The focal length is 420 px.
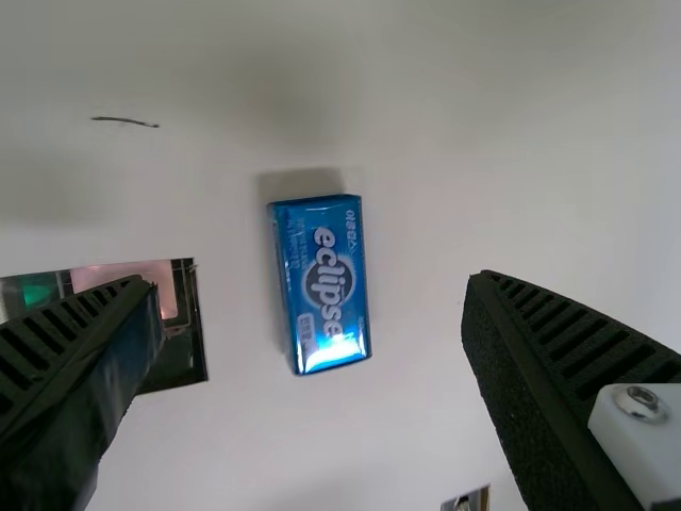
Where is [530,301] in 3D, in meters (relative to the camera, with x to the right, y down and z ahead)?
(0.044, 0.012, 0.096)

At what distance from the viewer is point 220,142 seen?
0.546 ft

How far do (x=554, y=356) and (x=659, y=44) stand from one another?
0.834 ft

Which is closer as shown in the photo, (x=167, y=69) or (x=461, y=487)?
(x=167, y=69)

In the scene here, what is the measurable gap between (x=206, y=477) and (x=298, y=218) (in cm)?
13.3

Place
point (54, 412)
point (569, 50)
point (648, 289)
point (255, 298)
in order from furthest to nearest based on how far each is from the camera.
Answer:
1. point (648, 289)
2. point (569, 50)
3. point (255, 298)
4. point (54, 412)

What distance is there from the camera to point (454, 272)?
0.22 metres

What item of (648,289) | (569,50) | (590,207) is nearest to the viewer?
(569,50)

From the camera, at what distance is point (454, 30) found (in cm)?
19.1

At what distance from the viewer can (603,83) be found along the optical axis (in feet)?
0.76

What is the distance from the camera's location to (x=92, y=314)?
9.4cm

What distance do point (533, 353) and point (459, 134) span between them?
146 mm

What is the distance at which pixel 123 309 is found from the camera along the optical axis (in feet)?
0.31

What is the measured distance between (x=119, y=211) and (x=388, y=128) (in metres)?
0.12

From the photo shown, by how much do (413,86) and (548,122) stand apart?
0.09 metres

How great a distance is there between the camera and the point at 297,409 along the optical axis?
205 millimetres

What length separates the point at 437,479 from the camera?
9.86 inches

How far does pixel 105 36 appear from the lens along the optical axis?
0.14 metres

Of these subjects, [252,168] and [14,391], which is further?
[252,168]

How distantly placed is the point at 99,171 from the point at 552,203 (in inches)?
8.93

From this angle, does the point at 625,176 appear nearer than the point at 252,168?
No

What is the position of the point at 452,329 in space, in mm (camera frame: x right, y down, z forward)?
(62, 45, 230)

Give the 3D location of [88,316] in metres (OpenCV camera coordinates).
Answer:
(-0.056, 0.015, 0.092)
